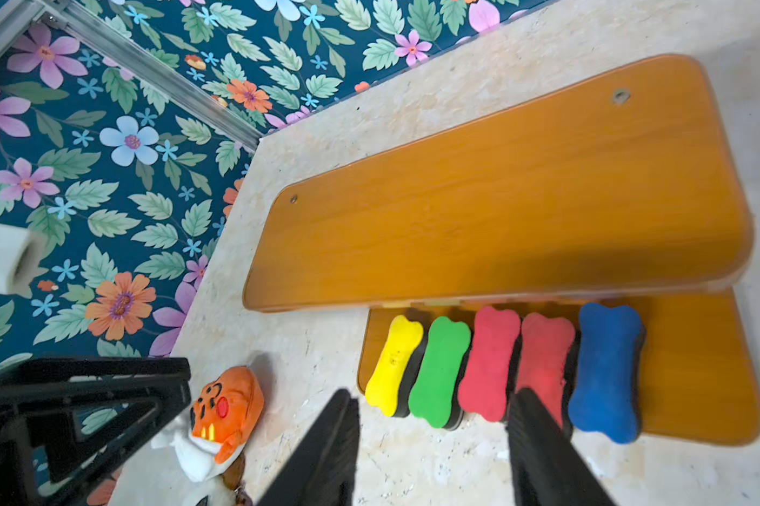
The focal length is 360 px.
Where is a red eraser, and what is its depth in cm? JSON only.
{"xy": [497, 324], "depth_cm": 27.3}
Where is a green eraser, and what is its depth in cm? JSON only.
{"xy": [432, 398], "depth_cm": 27.4}
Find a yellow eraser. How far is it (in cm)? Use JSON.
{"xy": [392, 378], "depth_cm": 30.1}
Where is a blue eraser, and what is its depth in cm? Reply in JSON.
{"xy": [601, 407], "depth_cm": 21.1}
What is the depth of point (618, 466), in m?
0.219
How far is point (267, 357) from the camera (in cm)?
45.6
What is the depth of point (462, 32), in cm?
53.9
